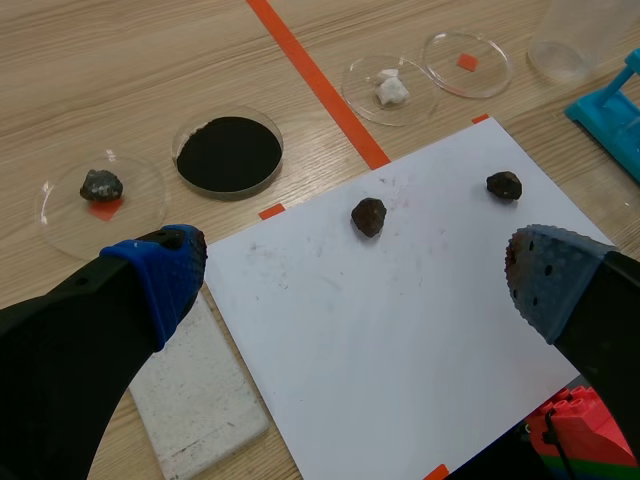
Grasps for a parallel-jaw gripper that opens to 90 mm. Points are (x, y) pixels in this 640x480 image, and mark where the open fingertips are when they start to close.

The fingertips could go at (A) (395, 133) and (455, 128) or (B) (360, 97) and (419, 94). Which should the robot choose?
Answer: B

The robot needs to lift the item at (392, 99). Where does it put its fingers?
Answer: [[363, 93], [411, 87]]

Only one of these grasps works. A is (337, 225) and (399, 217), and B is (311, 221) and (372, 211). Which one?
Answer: A

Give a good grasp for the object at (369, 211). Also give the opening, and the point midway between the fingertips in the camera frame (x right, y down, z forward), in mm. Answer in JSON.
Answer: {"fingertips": [[338, 209], [395, 229]], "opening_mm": 47, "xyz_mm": [33, -22, 305]}

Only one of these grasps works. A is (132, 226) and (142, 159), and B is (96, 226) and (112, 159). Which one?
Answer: B

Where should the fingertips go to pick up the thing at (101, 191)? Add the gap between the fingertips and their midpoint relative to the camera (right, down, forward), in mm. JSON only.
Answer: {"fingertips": [[98, 215], [112, 169]], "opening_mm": 42, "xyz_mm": [-165, -42, 296]}

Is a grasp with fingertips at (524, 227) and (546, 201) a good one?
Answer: No

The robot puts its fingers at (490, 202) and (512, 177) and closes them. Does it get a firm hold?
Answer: Yes

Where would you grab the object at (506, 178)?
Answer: [[471, 166], [532, 214]]

